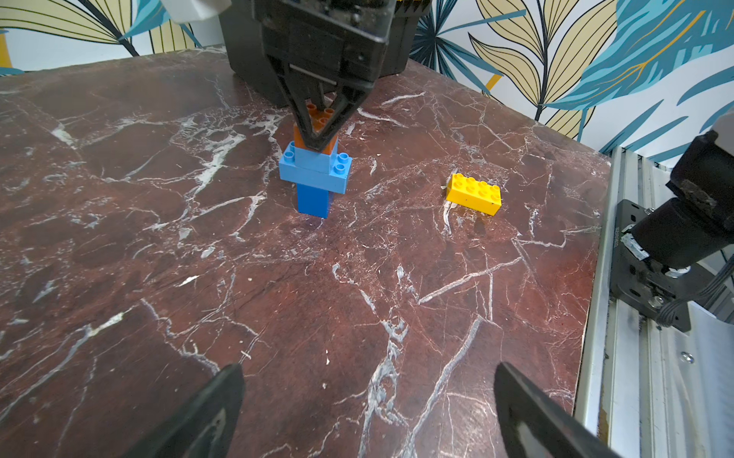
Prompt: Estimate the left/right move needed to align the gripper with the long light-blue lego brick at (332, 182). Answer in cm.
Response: Roughly 3.2 cm to the left for the long light-blue lego brick at (332, 182).

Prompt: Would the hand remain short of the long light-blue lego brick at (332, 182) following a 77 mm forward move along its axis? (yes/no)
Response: yes

